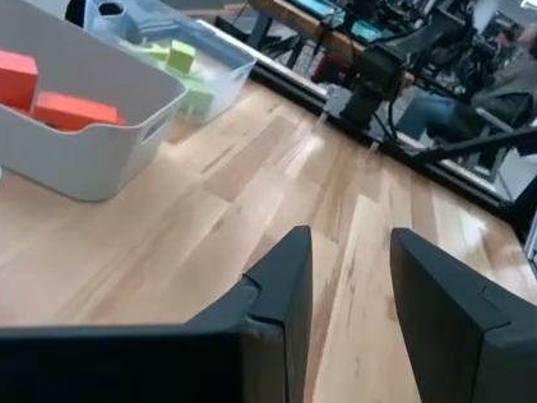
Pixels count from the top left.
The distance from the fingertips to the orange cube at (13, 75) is 0.345 meters.
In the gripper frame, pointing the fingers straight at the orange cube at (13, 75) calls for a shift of 0.256 meters to the left and 0.021 meters up.
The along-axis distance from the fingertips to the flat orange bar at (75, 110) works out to 0.244 meters.
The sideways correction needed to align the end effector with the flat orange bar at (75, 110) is 0.220 meters to the left.
